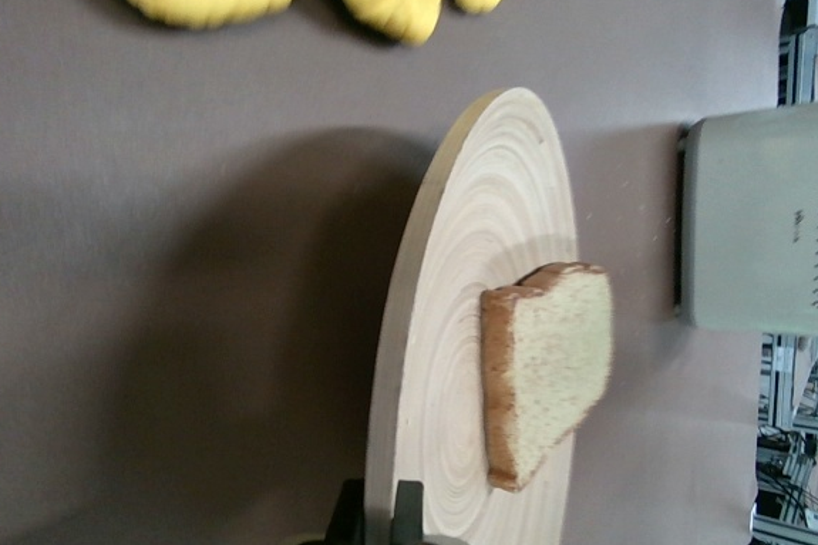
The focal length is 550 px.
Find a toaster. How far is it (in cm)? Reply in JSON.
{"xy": [774, 215], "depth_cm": 57.7}
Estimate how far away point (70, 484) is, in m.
0.171
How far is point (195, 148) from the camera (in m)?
0.193
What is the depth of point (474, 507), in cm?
27.4
